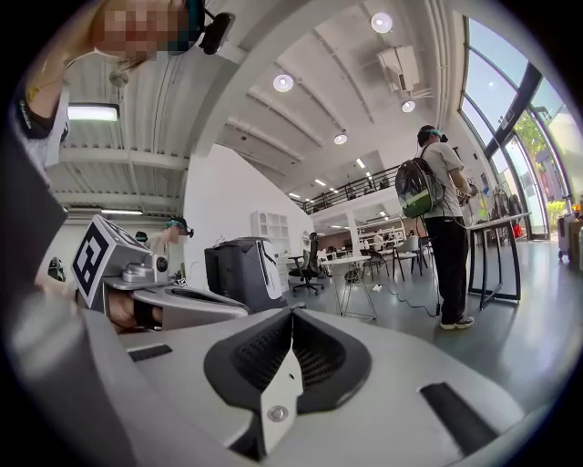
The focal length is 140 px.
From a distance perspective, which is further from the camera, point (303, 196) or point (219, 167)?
point (303, 196)

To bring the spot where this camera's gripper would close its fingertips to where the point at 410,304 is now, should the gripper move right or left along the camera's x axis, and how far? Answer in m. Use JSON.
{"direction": "right", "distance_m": 1.374}

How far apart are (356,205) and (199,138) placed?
5922 millimetres

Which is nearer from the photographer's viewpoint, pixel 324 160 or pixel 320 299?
pixel 320 299

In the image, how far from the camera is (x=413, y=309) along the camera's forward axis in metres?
1.085

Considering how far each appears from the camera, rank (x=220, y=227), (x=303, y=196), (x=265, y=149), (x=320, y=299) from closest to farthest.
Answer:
(x=320, y=299) < (x=220, y=227) < (x=265, y=149) < (x=303, y=196)

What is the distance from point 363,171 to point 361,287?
7400 millimetres

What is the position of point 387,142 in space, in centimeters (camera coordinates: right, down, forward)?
(417.8, -413.1, 464.5)

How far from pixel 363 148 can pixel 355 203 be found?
2718mm

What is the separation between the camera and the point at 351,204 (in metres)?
5.846

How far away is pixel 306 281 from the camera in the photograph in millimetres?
2630

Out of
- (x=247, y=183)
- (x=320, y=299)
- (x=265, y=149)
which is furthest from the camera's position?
(x=265, y=149)

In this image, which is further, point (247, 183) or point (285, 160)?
point (285, 160)

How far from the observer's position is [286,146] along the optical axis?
6109mm

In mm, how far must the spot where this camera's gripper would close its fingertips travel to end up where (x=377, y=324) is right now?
1495

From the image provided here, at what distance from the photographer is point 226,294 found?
150.7cm

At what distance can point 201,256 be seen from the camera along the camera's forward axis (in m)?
1.517

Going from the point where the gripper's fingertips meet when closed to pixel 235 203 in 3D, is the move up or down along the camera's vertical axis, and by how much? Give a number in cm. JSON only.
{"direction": "up", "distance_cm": 78.4}

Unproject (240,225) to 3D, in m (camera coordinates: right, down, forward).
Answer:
(-1.128, -0.241, 2.908)

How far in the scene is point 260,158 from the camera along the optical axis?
643.6cm

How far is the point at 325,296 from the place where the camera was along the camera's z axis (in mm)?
2165

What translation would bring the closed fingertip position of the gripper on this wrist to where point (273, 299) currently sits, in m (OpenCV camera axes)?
(-0.229, 0.739, 1.535)

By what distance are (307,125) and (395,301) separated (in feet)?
22.258

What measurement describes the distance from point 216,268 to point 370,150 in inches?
285.08

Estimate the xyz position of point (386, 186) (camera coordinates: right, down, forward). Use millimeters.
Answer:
(4043, -2156, 5054)

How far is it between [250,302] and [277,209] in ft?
9.305

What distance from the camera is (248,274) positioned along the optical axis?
1.501m
